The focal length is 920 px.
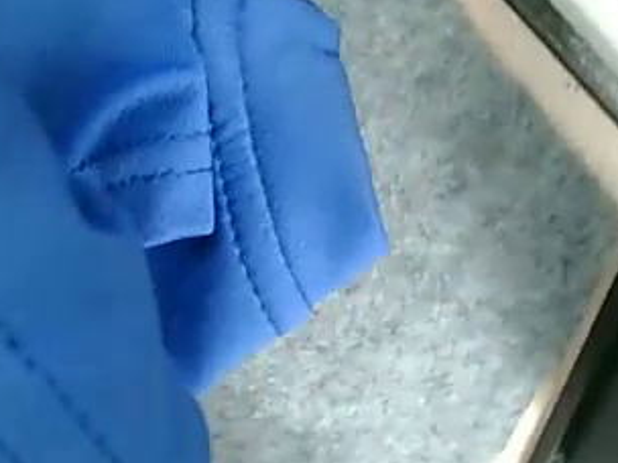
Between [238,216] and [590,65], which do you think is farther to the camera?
[590,65]

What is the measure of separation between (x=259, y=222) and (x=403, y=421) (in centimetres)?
7.6

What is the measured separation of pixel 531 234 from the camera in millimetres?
201

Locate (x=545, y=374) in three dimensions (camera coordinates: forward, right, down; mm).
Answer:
(214, 53, 32)

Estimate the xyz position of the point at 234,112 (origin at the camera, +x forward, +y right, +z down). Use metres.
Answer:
(0.154, -0.012, -0.020)

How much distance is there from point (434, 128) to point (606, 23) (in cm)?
3.5

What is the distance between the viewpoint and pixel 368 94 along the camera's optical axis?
18.3 cm

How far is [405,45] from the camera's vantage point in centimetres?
18.2

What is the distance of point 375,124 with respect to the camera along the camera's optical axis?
0.611 ft

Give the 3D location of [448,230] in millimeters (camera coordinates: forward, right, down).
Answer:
(197, 28, 0)

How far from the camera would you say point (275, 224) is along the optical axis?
161 millimetres

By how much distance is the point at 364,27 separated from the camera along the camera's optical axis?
0.179 m

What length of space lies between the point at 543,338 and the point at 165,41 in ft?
0.362

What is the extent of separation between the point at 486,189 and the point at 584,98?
0.080 ft

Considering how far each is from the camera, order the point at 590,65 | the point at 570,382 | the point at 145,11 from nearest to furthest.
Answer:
the point at 145,11, the point at 590,65, the point at 570,382

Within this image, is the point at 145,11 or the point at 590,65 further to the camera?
the point at 590,65

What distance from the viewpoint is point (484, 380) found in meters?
0.213

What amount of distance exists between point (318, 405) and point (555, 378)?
53mm

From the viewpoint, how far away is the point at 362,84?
18.3cm

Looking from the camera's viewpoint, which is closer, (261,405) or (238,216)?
(238,216)

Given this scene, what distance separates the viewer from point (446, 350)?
0.208 meters

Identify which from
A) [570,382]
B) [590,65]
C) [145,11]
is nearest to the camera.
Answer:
[145,11]
